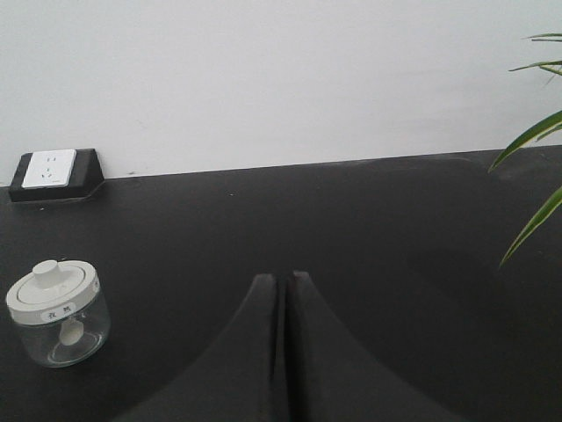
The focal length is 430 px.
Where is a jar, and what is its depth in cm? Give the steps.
Pixel: (57, 308)
Endpoints: (42, 262), (77, 362)
Size in pixels = √((77 - 42)² + (362 - 262)²) = 106 px
True size ≈ 10.3 cm
Depth = focal length × true size / size in pixels = 430 × 10.3 / 106 = 41.8 cm
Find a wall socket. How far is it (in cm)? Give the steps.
Pixel: (49, 169)
Endpoints: (26, 170), (72, 167)
Size in pixels = √((72 - 26)² + (170 - 167)²) = 46 px
True size ≈ 9.1 cm
Depth = focal length × true size / size in pixels = 430 × 9.1 / 46 = 85.1 cm
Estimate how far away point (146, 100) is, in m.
0.836
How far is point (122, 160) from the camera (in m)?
0.893
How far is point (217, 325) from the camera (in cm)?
46.6
